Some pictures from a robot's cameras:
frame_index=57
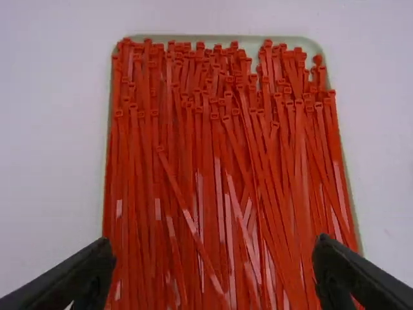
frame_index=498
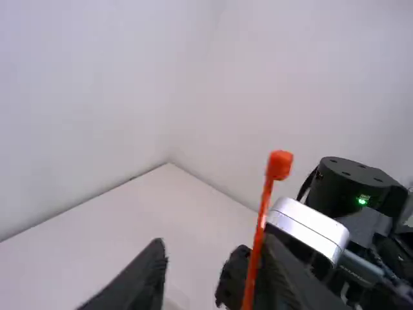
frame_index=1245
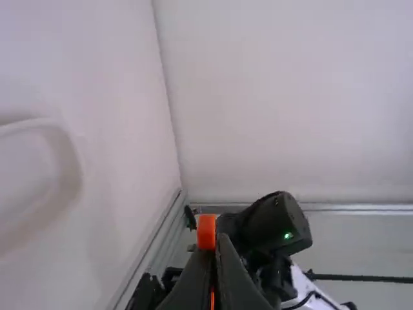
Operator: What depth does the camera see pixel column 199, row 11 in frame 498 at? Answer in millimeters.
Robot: 740
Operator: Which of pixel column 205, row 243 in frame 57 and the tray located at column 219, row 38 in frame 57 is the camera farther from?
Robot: tray located at column 219, row 38 in frame 57
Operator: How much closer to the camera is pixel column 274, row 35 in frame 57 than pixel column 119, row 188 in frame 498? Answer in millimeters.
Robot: 434
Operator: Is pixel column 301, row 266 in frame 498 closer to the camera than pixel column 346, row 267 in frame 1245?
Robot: Yep
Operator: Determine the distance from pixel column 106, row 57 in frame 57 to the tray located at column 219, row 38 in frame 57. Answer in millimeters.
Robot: 140
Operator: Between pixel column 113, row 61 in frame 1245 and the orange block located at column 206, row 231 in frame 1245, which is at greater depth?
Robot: pixel column 113, row 61 in frame 1245
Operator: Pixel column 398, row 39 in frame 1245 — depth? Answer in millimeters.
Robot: 721
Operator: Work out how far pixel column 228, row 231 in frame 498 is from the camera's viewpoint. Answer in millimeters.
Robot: 781
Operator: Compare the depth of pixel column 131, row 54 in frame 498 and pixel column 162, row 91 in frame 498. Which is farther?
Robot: pixel column 162, row 91 in frame 498
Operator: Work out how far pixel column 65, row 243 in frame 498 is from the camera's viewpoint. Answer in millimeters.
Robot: 515
